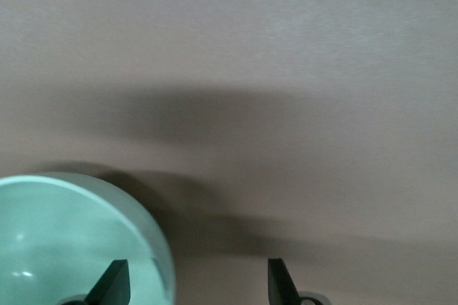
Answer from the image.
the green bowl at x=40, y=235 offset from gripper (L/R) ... 11.1 cm left.
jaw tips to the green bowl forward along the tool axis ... 4.9 cm.
